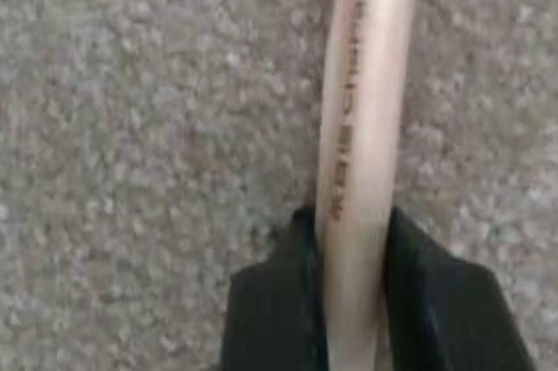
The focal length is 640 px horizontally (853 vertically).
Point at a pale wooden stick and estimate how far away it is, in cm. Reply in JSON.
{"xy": [361, 91], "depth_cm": 11.2}
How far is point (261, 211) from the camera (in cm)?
12.6
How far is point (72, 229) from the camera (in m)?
0.127
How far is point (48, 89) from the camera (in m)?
0.125
